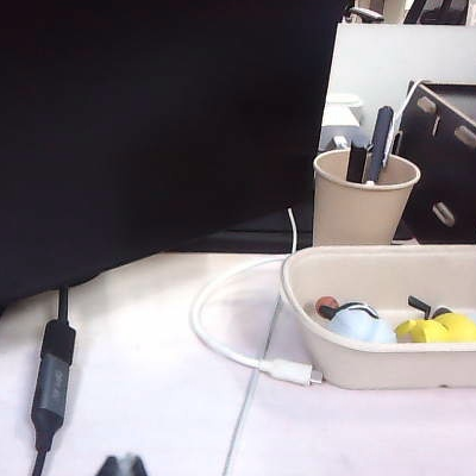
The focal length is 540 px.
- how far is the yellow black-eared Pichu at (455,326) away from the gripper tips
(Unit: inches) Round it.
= 12
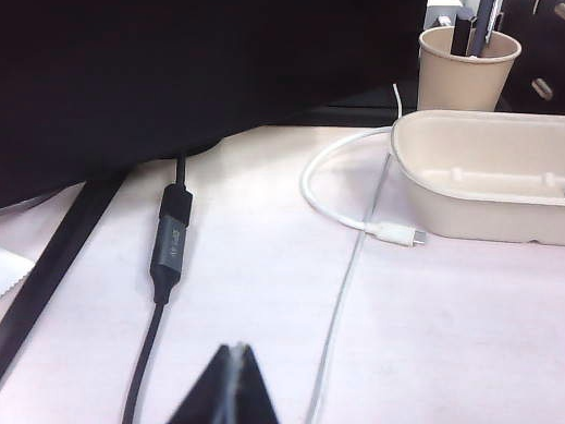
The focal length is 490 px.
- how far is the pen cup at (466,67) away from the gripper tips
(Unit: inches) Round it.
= 13
